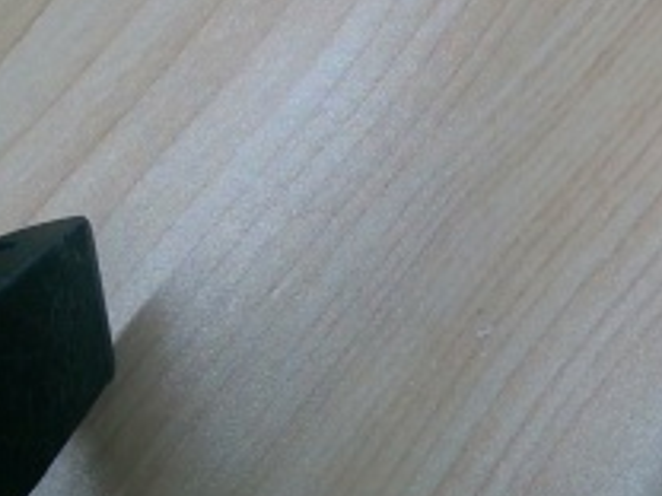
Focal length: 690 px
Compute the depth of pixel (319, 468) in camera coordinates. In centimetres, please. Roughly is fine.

9 centimetres

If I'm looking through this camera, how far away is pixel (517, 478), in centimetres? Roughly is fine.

9 centimetres

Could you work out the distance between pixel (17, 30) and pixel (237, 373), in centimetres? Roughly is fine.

7 centimetres

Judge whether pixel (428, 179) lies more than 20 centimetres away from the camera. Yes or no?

No

